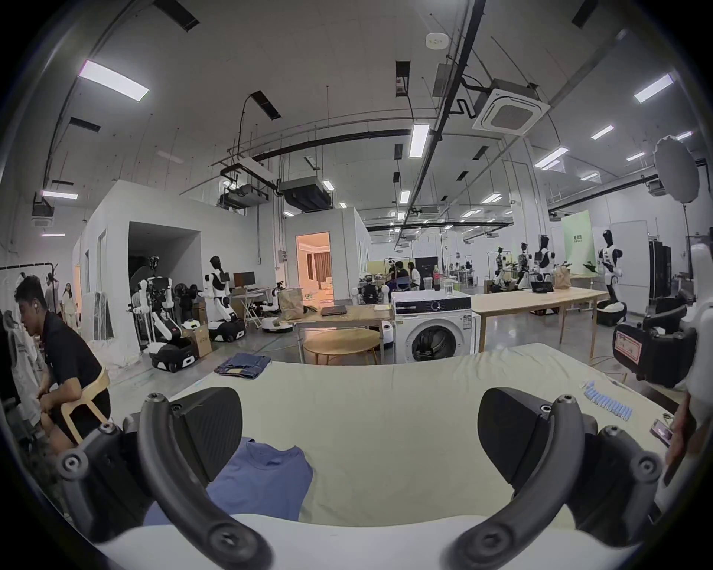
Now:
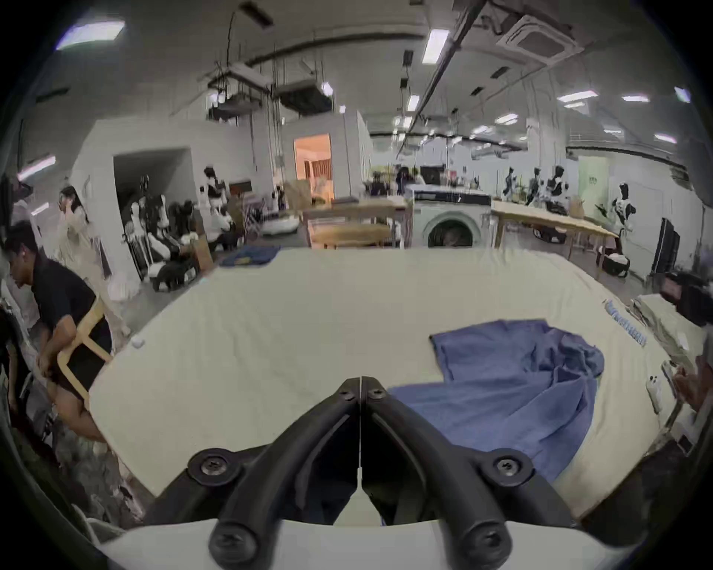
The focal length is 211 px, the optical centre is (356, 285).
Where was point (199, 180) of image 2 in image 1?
[205, 267]
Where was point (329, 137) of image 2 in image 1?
[328, 235]
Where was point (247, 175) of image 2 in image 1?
[251, 267]
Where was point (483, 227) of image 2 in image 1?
[465, 330]
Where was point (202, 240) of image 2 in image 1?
[203, 328]
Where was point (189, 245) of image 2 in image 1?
[191, 331]
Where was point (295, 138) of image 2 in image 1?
[297, 234]
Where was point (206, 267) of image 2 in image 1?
[205, 356]
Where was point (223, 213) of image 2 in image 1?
[225, 304]
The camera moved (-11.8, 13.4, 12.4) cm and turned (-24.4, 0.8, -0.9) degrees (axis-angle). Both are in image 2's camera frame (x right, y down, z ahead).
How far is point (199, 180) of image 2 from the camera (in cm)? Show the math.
Same point in image 1: (205, 267)
Lens distortion: too large to triangulate
Estimated depth ≈ 339.3 cm
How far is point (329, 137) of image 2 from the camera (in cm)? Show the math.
Same point in image 1: (328, 235)
Lens distortion: too large to triangulate
Estimated depth ≈ 506.5 cm
